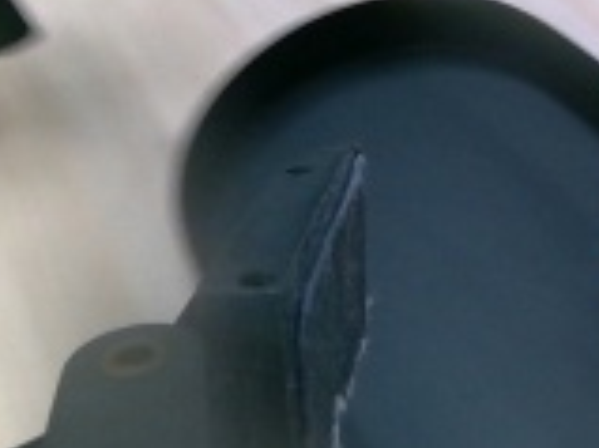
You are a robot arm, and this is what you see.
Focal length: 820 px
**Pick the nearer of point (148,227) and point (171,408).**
point (171,408)

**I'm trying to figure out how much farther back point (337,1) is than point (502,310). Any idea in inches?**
4.8

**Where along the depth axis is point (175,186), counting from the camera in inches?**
11.6

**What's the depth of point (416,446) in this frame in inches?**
9.4

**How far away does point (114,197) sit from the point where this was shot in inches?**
13.0

